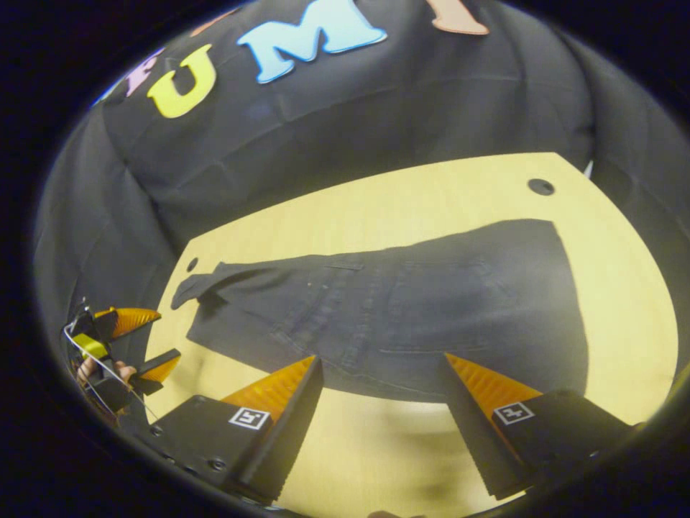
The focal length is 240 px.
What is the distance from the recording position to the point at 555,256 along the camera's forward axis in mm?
197

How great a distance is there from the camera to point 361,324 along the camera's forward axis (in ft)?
0.834

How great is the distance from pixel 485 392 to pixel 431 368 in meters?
0.119

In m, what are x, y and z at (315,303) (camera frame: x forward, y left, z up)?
(0.304, 0.041, -0.068)

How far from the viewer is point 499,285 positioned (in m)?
0.209

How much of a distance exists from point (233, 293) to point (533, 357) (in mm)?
444

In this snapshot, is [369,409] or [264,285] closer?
[369,409]

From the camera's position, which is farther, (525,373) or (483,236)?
(483,236)

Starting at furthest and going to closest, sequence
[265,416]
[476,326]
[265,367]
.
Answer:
[265,367] → [476,326] → [265,416]

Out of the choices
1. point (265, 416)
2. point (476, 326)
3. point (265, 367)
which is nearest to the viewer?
point (265, 416)

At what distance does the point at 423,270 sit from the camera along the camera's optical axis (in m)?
0.276

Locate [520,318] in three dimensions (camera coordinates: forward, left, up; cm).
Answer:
(17.4, -17.3, -6.8)

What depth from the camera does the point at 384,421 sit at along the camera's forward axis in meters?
0.180

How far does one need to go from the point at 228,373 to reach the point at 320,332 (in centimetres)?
20.6

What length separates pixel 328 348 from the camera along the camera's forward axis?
25.0 cm

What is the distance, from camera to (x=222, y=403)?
0.074 meters

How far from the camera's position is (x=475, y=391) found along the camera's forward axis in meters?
0.084

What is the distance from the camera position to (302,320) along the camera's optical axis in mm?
297

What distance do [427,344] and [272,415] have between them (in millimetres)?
179

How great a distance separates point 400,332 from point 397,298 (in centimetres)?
5.0

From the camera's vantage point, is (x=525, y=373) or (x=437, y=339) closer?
(x=525, y=373)

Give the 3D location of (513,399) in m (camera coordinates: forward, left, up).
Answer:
(0.065, -0.075, -0.075)
